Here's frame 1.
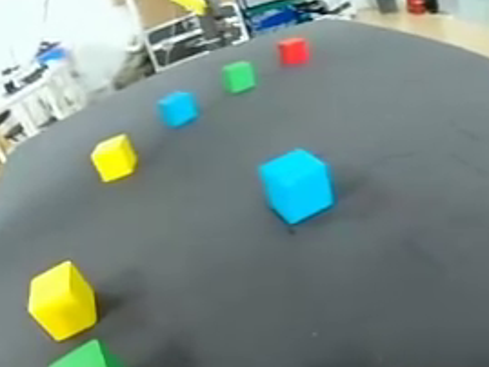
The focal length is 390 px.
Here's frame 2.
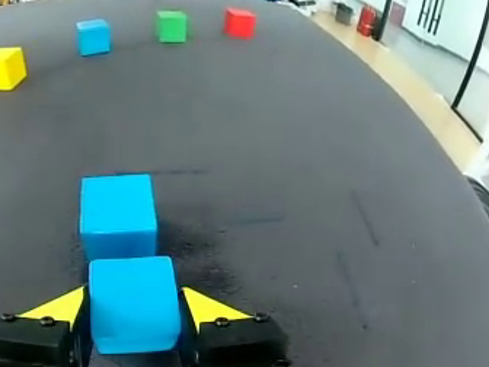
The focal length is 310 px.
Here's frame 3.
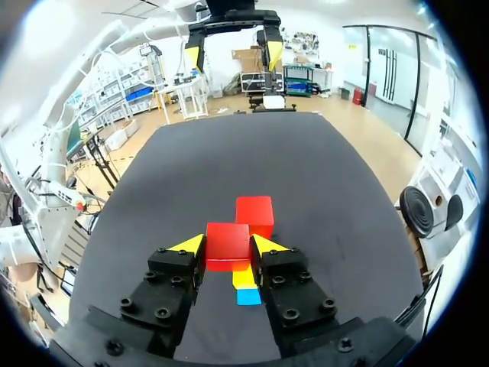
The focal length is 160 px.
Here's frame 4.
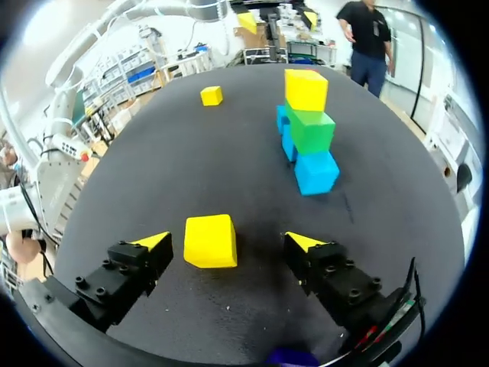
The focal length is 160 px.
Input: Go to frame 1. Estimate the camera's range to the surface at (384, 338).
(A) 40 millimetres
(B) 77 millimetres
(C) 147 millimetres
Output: C
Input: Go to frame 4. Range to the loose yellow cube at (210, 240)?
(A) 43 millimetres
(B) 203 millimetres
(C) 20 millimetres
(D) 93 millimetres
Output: D
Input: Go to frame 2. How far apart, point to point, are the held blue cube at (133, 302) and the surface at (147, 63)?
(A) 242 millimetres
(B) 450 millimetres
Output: A
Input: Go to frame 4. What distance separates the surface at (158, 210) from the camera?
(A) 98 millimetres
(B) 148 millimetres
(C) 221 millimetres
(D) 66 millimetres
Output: B
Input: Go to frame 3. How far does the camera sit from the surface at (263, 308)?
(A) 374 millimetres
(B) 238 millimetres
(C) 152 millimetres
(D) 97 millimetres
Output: C
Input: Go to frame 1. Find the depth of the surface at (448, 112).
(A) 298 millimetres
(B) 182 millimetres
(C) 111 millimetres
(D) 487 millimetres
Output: A
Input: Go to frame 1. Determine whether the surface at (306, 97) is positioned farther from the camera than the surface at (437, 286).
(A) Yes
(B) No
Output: A
